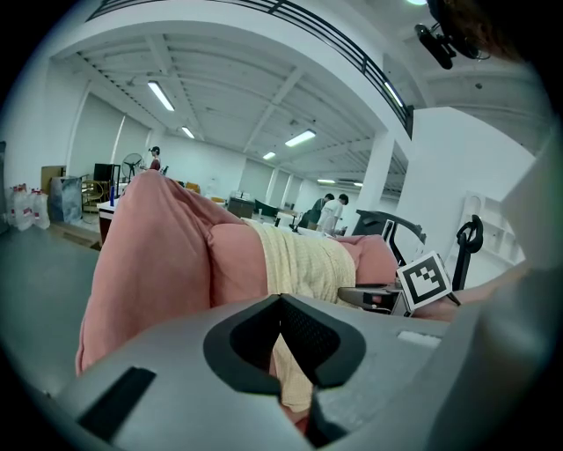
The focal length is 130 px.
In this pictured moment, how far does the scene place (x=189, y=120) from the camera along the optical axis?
2.964 metres

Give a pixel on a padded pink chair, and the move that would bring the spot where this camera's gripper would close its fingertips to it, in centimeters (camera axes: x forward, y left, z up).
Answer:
(158,256), offset (-0.5, 13.1, 2.3)

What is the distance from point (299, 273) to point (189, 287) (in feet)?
0.490

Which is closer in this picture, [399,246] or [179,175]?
[399,246]

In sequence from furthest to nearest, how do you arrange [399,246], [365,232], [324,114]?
[324,114] → [365,232] → [399,246]

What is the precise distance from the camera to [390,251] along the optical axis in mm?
357

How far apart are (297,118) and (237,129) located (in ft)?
7.221

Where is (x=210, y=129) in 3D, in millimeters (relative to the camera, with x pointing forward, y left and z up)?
(3709, 2442, 3361)

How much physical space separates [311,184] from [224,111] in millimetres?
4163

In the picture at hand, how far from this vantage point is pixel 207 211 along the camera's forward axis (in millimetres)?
195

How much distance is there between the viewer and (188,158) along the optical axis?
427.1 cm

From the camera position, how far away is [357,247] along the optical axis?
13.89 inches

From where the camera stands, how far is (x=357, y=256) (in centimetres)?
32.7

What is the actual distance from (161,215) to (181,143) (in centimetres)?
624.4

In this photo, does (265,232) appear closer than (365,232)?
Yes

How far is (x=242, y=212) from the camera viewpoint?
3887mm

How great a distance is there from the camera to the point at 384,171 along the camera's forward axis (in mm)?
1567

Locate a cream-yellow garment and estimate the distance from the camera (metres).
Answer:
[303, 260], 0.213 metres

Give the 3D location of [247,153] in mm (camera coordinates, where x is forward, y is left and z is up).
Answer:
(4970, 1365, 2985)
